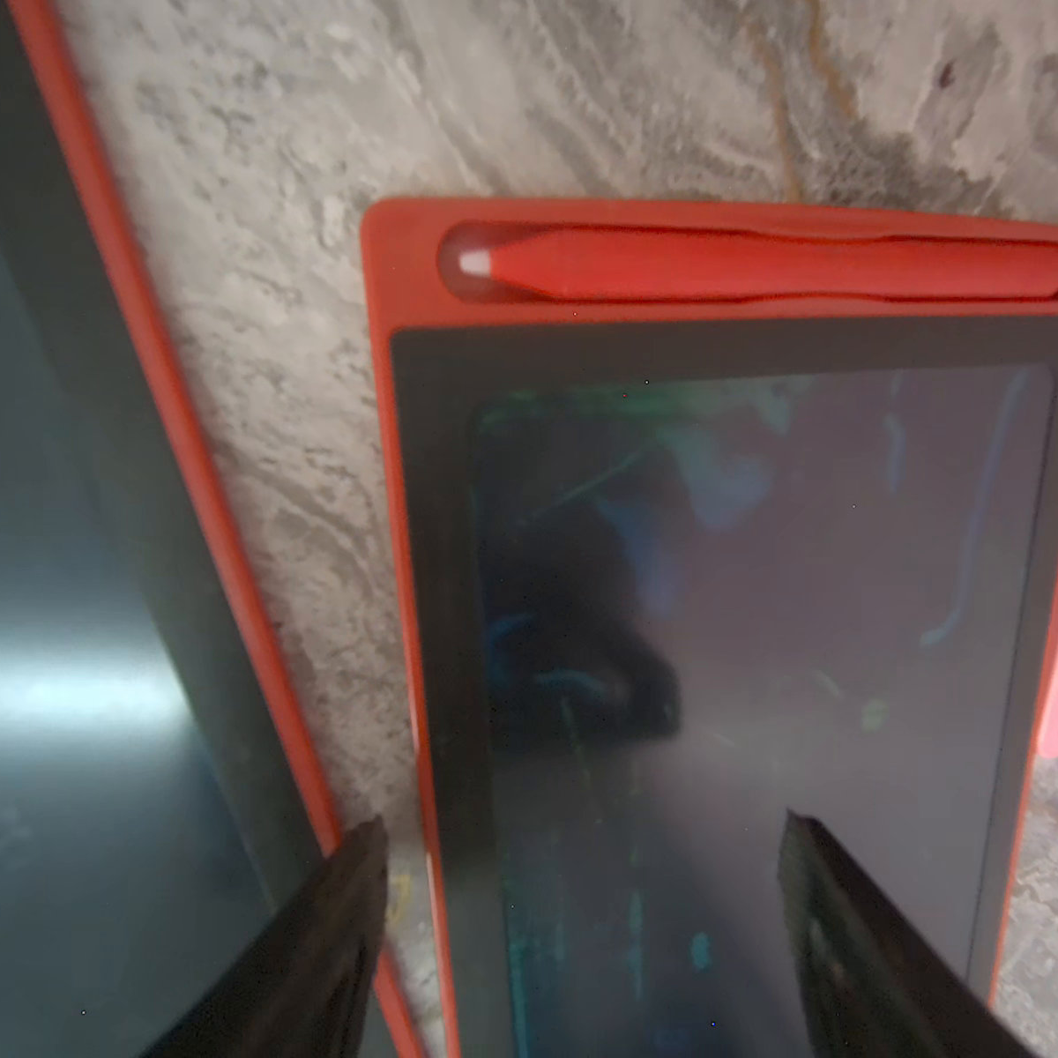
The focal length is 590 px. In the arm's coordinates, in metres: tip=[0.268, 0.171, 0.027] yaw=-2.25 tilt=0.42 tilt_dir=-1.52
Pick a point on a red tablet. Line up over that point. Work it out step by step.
Red tablet: pixel (741, 595)
Where the gripper would land: (563, 810)
Gap right in the picture ≈ 0.034 m
Gap up in the picture ≈ 0.034 m
Picture right, in the arm's axes = (cos(yaw), sin(yaw)) = (cos(-2.25), sin(-2.25)) = (-0.628, -0.778)
Picture up, in the arm's axes = (-sin(yaw), cos(yaw)) = (0.778, -0.628)
Move = gap right × picture right + gap up × picture up = 0.034 × (-0.628, -0.778) + 0.034 × (0.778, -0.628) = (0.005, -0.048) m
Goal = tip + move = (0.268, 0.171) + (0.005, -0.048) = (0.273, 0.123) m
Length of the move = √(0.005² + (-0.048)²) = 0.048 m
Lined up before the move (within 0.02 m)? 0.048 ≥ 0.02, so no
